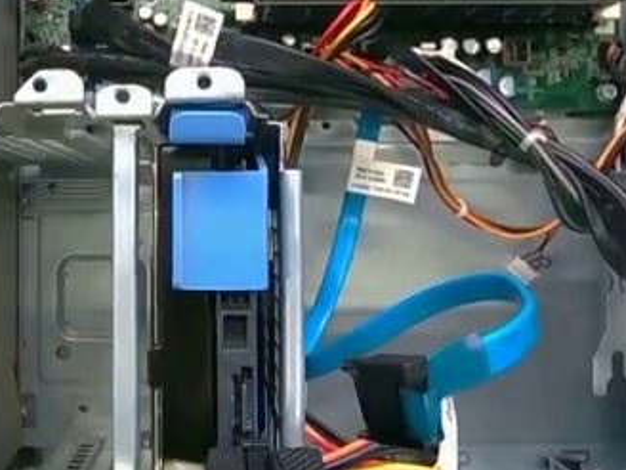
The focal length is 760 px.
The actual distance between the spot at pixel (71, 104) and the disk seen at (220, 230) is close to 4 cm.
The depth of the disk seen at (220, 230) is 17 cm.
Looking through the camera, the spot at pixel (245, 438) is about 17 cm away.
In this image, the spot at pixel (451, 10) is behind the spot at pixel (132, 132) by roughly 13 cm.
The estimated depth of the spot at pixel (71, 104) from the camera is 16 cm.
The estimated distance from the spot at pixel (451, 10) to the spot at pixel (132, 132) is 17 cm.
